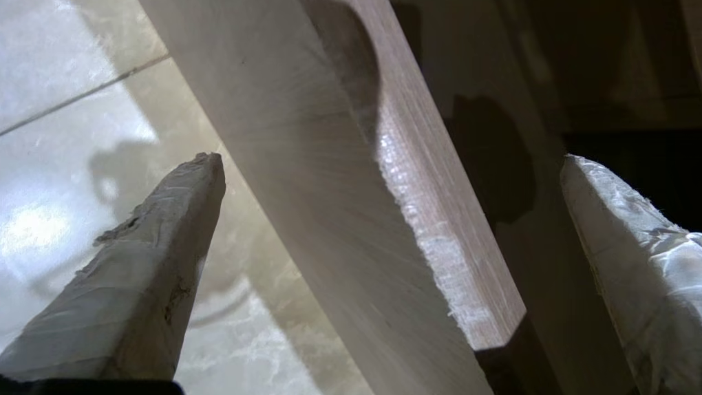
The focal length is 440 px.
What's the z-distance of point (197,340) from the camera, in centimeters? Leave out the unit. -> 49.0
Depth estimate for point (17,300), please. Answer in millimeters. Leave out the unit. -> 429
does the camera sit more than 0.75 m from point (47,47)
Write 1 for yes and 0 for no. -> 0
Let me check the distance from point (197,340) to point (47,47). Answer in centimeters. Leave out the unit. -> 32.7
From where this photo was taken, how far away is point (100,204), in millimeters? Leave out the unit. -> 444
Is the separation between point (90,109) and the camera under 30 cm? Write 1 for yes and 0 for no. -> 0
